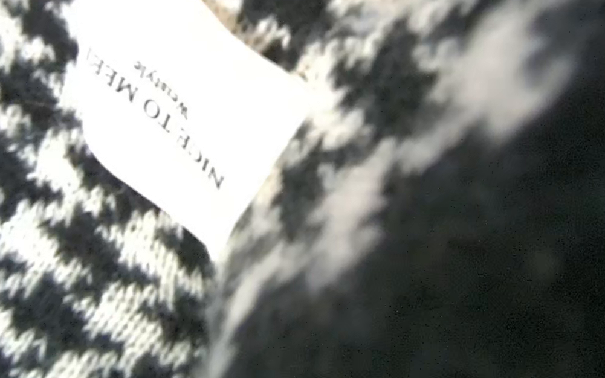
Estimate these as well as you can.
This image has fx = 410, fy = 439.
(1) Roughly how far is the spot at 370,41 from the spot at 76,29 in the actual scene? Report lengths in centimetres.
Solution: Somewhere around 5.9 cm.
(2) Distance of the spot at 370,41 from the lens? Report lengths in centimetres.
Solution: 7.0 cm, roughly.
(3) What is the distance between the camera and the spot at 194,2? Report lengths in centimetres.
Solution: About 7.4 cm.
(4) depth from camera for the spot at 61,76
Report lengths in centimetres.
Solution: I'd say 8.1 cm.
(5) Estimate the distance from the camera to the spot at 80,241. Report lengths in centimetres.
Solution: About 9.3 cm.
